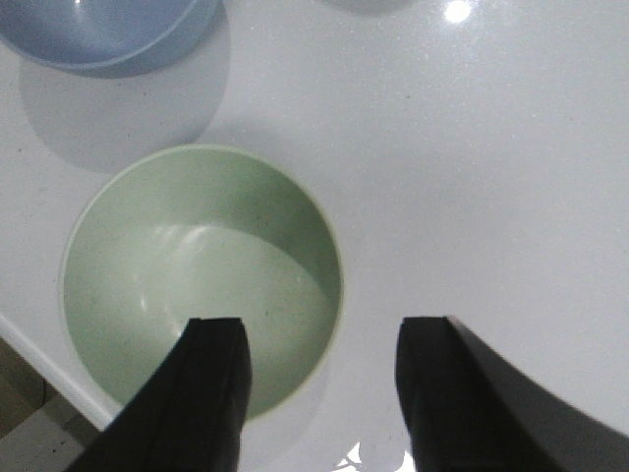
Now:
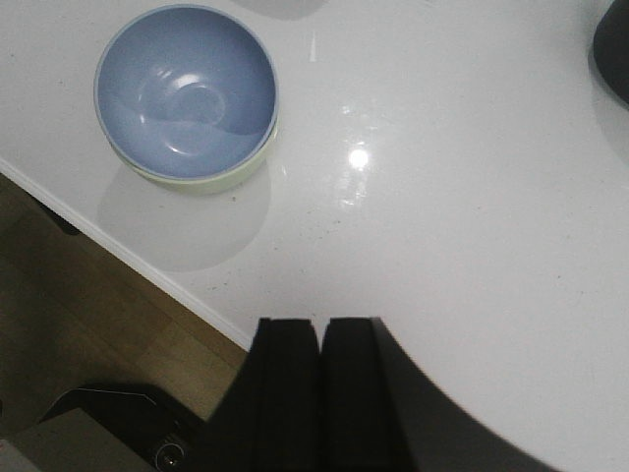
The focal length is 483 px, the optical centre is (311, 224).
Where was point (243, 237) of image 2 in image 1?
[287, 443]
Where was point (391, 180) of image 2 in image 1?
[533, 358]
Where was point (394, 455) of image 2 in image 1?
on the gripper
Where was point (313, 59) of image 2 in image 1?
[412, 103]
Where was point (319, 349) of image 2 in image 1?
on the gripper
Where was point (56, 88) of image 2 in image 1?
[14, 162]
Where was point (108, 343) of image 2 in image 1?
hidden
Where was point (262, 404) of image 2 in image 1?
on the gripper
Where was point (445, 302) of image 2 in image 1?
out of view
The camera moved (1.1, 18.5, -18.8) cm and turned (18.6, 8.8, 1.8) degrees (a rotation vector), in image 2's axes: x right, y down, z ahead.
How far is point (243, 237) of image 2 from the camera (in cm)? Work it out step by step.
In image 1: (287, 443)
Lens distortion: small
Corrected for the turn = (287, 443) rotated by (-18.6, -8.8, -1.8) degrees = (207, 685)
Shift in y = 685 - 237 = 448 px
Pixels from centre = 685 - 224 = 461 px
Depth = (focal length × move down - pixels from centre × move ahead) / shift = (483 × 18.5 - 461 × (-18.8)) / 448 = (8935.5 - (-8666.8)) / 448 = 17602.3 / 448 = 39.3 cm
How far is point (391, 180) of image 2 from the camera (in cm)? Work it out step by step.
In image 1: (533, 358)
Lens distortion: small
Corrected for the turn = (533, 358) rotated by (-18.6, -8.8, -1.8) degrees = (481, 528)
Shift in y = 528 - 180 = 348 px
Pixels from centre = 528 - 224 = 304 px
Depth = (focal length × move down - pixels from centre × move ahead) / shift = (483 × 18.5 - 304 × (-18.8)) / 348 = (8935.5 - (-5715.2)) / 348 = 14650.7 / 348 = 42.1 cm
